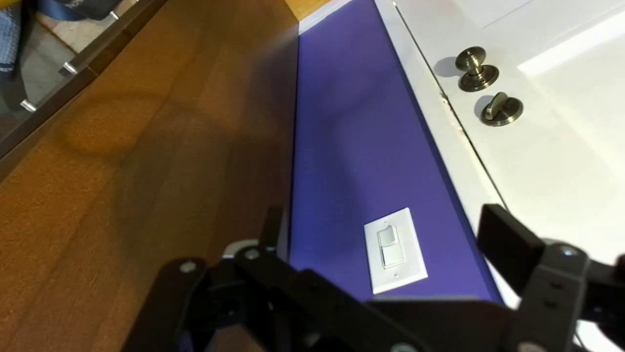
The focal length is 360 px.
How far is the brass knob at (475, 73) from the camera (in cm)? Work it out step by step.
True span ≈ 7.6 cm
Edge pixels: (461, 52), (485, 87)
Apparent span = √((485 - 461)² + (87 - 52)²) = 42 px
Depth = focal length × true span / apparent span = 360 × 7.6 / 42 = 65.1 cm
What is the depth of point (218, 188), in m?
0.55
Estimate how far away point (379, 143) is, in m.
0.70
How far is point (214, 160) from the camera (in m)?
0.57
